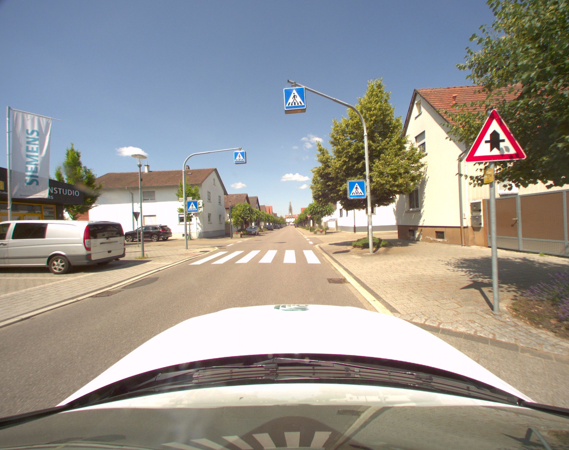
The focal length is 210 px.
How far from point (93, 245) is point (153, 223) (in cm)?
2094

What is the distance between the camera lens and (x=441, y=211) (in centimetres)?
1046

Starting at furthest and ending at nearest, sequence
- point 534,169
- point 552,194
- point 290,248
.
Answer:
point 290,248 > point 552,194 > point 534,169

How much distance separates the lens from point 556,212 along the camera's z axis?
6027mm

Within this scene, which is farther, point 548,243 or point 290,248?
point 290,248

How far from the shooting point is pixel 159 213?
26.1m

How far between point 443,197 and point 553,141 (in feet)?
28.9

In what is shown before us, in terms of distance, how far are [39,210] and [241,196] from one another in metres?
35.0

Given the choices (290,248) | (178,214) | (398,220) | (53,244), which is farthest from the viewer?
(178,214)

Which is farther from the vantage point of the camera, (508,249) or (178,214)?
(178,214)

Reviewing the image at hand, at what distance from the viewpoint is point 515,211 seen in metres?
7.18

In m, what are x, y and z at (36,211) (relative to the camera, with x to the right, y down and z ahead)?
(-17.54, -0.87, 14.82)

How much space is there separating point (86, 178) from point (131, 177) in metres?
12.2

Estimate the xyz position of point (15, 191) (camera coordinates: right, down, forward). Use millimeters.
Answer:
(-12413, -1465, 9669)

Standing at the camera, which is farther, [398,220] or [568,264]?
[398,220]

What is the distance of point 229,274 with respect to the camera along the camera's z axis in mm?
6595

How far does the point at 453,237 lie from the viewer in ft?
32.0

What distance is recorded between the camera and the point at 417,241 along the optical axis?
41.1 ft

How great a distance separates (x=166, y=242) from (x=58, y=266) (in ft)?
50.3

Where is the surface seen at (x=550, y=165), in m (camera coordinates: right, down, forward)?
(3.72, -0.82, 3.03)

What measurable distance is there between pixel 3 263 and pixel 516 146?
47.2 feet

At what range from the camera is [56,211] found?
14.9m

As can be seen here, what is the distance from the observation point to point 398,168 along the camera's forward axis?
991 cm
